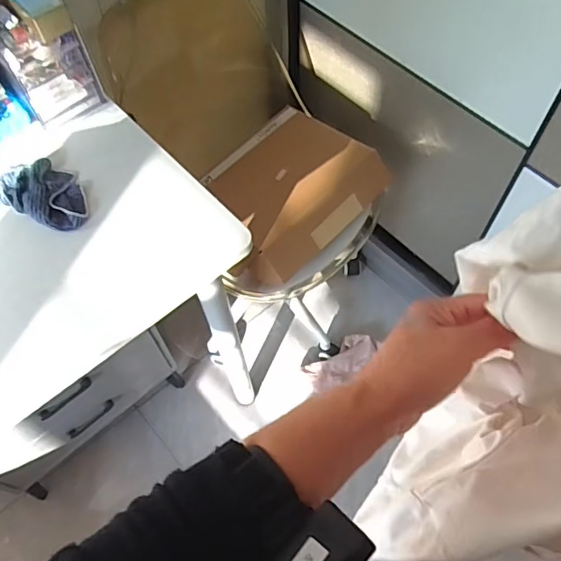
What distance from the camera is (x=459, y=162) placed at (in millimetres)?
1171

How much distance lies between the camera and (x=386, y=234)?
1543 mm

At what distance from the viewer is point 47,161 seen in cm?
85.0

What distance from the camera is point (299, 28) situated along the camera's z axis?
1335mm

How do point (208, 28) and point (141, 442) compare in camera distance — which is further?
point (141, 442)

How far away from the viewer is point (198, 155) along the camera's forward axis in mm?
1275

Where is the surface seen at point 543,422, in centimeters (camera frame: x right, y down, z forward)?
(17.9, 9.8, 34.4)

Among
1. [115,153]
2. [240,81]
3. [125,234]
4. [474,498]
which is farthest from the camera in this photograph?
[240,81]

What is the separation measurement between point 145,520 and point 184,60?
1.049 meters

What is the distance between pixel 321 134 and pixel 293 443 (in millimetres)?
995

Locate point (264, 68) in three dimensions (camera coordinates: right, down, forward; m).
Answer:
(-0.040, -0.503, 1.305)

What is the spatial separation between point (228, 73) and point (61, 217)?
0.615m

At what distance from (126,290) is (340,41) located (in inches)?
33.54

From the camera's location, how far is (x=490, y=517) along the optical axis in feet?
0.938

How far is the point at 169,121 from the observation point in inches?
46.14

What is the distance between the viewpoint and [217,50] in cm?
117.5

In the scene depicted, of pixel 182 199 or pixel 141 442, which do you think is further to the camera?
pixel 141 442

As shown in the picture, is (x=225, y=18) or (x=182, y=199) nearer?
(x=182, y=199)

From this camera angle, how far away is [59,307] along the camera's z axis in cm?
71.1

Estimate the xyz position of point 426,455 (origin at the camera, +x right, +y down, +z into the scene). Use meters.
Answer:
(0.119, 0.144, 0.409)

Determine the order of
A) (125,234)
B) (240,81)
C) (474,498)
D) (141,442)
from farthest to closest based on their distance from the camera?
(141,442)
(240,81)
(125,234)
(474,498)

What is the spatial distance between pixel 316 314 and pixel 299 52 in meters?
0.700

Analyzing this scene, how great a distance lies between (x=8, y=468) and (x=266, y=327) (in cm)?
78.2
